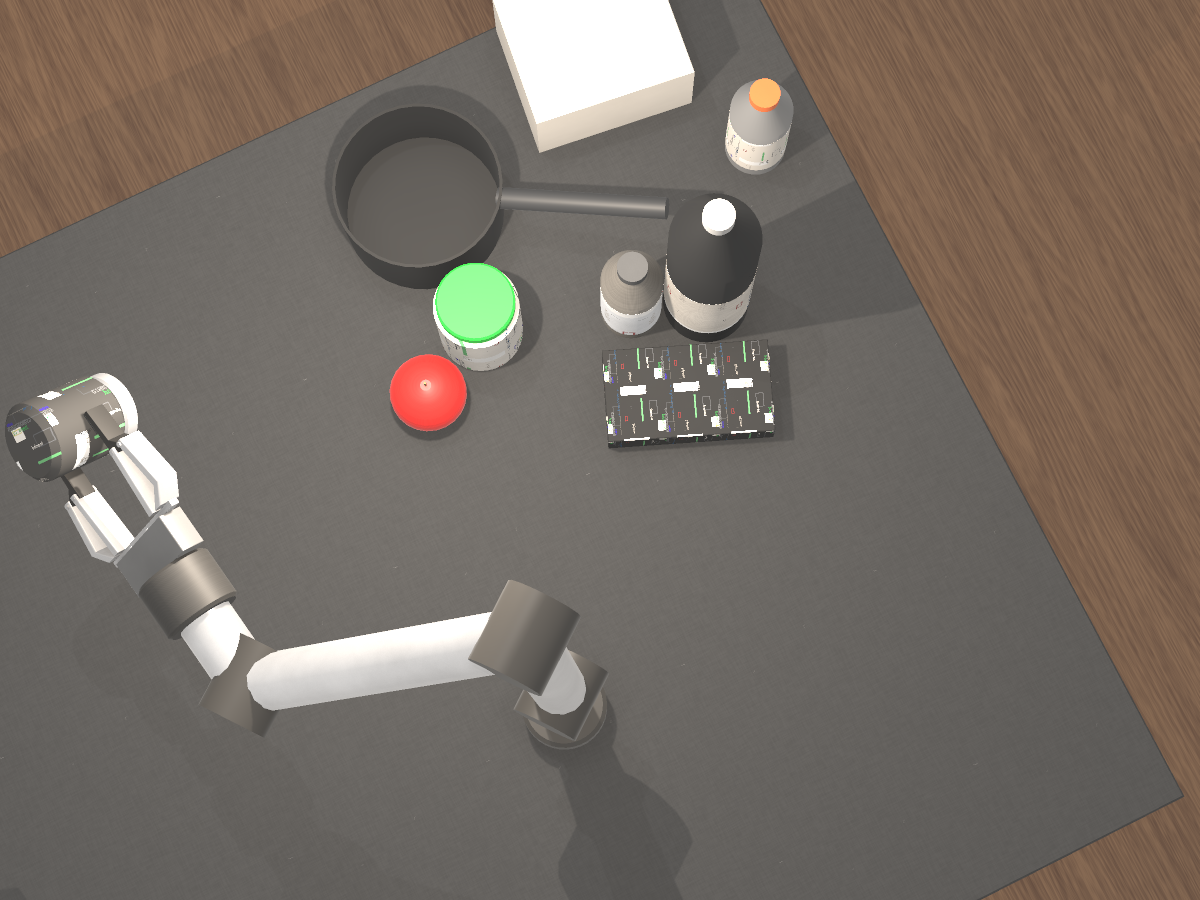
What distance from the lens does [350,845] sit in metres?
2.37

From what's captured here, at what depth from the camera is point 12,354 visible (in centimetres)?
246.1

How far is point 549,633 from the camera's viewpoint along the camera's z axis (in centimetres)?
185.3

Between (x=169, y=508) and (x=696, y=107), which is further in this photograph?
(x=696, y=107)

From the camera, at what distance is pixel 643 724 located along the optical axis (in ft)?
7.83

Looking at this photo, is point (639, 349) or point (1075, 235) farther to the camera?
point (1075, 235)

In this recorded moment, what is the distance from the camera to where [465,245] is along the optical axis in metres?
2.48

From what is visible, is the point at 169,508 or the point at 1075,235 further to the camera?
the point at 1075,235

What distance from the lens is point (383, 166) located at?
249.3 cm

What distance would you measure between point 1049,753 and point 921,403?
1.225 feet

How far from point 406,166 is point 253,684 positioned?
0.69 meters

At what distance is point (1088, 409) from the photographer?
10.295 feet

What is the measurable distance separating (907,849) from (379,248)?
2.652ft

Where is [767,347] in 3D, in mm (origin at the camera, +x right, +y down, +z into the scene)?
(169, -103, 2423)

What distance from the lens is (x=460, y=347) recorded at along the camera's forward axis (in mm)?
2360

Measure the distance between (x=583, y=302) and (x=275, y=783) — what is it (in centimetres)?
57.7

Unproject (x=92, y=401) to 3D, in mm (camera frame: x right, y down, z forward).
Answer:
(-436, -42, 2064)
